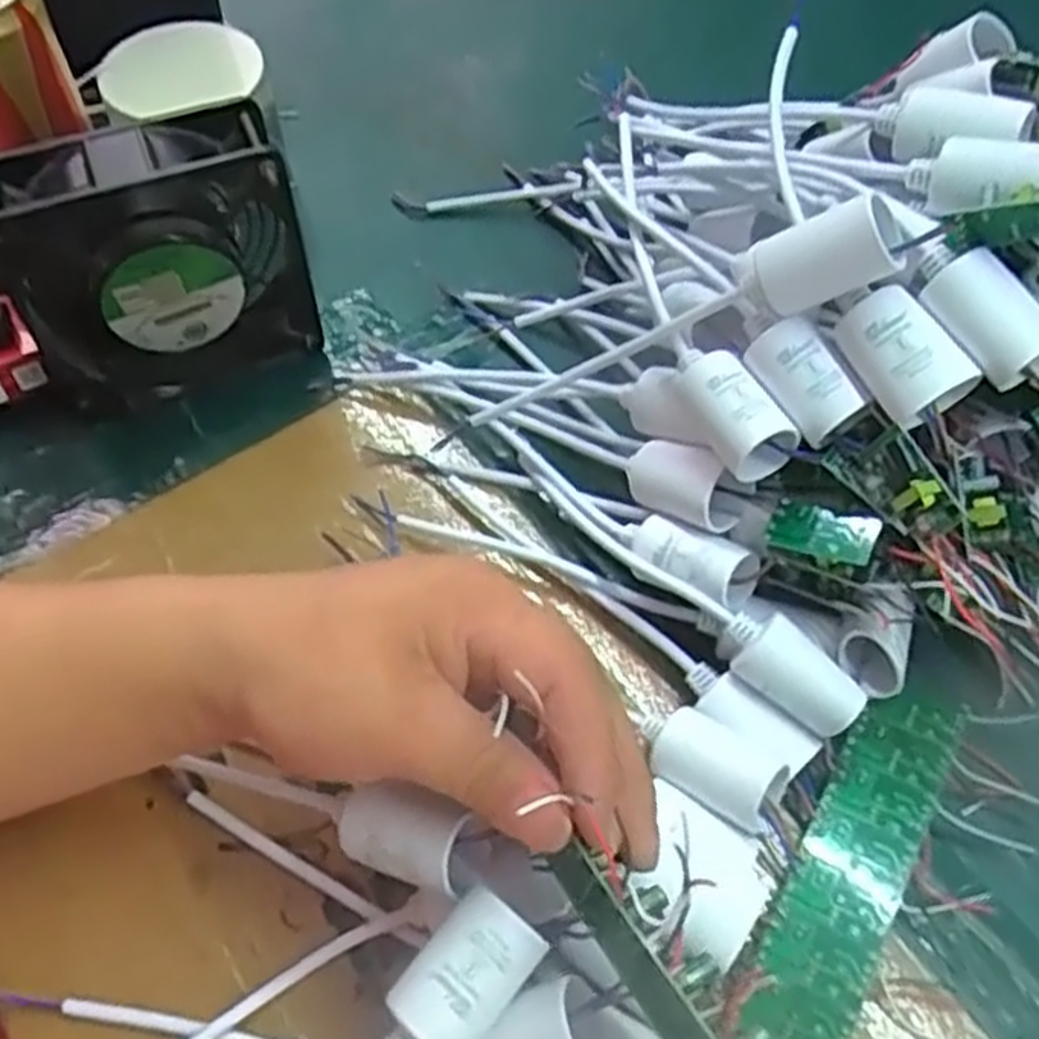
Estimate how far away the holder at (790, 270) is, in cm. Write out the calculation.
Opposite edges: (471, 417), (894, 234)
Real size ~ 18.1 cm
Apparent size = sqrt((894 - 471)**2 + (417 - 234)**2) = 461 px
Focal length ~ 990 px
Depth = focal length * real size / apparent size = 990 * 18.1 / 461 = 38.9 cm
